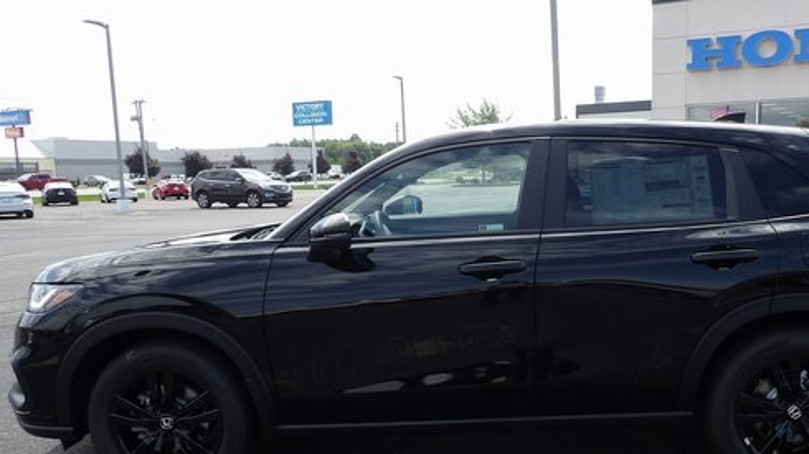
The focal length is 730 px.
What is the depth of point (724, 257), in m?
2.920
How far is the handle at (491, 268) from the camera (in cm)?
301.0
